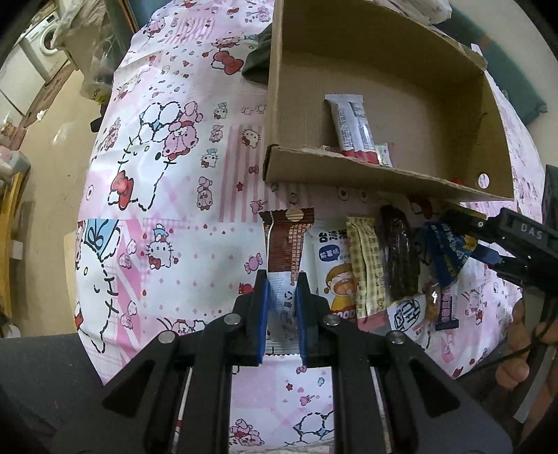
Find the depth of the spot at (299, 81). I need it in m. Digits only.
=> 0.201
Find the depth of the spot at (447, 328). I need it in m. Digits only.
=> 0.161
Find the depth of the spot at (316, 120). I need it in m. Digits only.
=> 0.202
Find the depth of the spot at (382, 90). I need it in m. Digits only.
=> 0.212
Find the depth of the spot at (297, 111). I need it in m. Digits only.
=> 0.201
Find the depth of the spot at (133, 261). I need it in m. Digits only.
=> 0.155
